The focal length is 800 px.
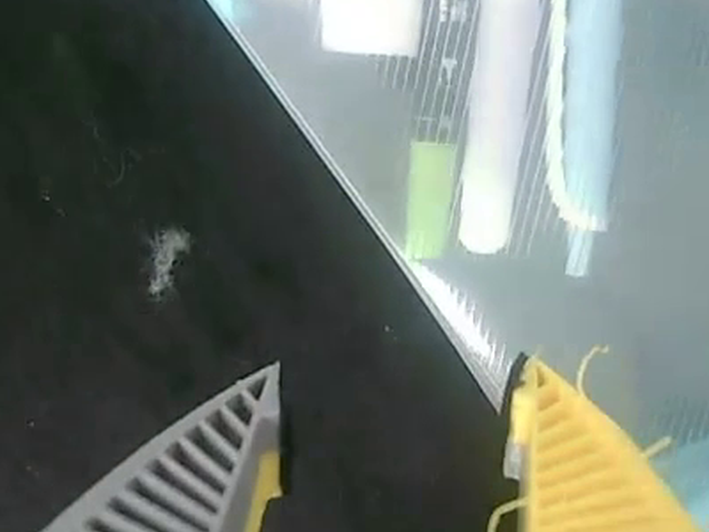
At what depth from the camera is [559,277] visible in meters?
0.187

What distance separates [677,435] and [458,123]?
0.284ft

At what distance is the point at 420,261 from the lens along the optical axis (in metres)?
0.188

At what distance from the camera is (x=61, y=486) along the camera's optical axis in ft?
0.669

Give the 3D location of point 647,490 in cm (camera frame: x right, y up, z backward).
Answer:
(3.8, -2.9, -10.3)

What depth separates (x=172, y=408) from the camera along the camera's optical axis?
0.198 m

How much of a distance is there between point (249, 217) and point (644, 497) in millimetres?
112

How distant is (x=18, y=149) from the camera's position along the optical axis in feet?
0.610

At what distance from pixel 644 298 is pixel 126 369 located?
0.407 ft

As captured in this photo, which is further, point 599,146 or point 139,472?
point 599,146

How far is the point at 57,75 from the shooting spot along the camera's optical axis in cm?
18.2

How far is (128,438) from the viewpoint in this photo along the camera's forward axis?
19.9cm

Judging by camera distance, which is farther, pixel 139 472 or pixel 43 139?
pixel 43 139

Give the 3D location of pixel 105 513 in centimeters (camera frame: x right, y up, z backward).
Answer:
(-3.0, -2.9, -9.7)

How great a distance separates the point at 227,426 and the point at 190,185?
0.081m

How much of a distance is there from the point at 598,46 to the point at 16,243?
13.9cm

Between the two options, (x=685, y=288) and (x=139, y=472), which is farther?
(x=685, y=288)

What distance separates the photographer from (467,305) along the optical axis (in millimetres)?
190

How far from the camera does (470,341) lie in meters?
0.191

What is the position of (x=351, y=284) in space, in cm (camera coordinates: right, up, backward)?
(-0.1, -0.4, -18.9)

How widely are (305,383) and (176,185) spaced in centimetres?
5.6
